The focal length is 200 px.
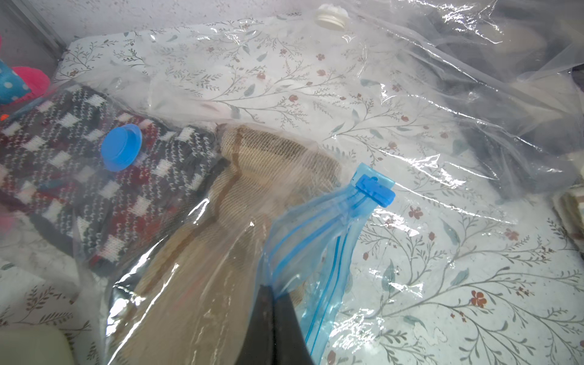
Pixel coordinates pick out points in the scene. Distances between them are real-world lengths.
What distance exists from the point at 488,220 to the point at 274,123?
29.2 centimetres

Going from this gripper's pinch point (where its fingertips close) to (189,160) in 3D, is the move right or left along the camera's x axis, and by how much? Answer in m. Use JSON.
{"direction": "left", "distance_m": 0.093}

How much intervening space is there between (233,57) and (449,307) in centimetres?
45.6

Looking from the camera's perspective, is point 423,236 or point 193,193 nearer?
point 193,193

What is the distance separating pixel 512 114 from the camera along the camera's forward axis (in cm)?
28.2

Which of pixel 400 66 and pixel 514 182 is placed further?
pixel 400 66

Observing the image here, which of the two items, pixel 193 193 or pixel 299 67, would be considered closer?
pixel 193 193

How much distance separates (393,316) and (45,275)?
38.2 cm

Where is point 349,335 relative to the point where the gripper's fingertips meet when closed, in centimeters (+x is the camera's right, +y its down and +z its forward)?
(6.7, 9.2, 10.6)

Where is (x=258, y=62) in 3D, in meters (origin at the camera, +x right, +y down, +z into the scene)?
(-0.042, -0.200, 0.370)

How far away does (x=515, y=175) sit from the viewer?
0.258 metres

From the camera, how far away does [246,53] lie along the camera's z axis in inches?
15.06

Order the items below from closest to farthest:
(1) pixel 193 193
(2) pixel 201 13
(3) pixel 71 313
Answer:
(1) pixel 193 193 < (3) pixel 71 313 < (2) pixel 201 13

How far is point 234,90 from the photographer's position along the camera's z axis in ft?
1.127

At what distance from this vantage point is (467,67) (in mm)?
332

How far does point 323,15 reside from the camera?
1.357 feet

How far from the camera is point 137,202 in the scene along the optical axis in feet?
0.653

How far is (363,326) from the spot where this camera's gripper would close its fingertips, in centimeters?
16.0

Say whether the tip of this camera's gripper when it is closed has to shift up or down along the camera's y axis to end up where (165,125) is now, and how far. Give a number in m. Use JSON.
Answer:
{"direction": "up", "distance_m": 0.111}

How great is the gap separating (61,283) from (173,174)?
17.8 centimetres

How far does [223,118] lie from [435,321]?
349 mm

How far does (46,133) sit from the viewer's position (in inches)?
9.66

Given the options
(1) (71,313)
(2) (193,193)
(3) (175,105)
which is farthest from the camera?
(3) (175,105)

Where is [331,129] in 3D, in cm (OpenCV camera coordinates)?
(7.4, -7.1, 30.3)

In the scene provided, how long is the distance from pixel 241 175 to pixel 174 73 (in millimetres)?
302

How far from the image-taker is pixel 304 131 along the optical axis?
0.303m

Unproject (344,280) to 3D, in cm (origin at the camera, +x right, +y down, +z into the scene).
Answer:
(6.4, 9.6, 20.8)
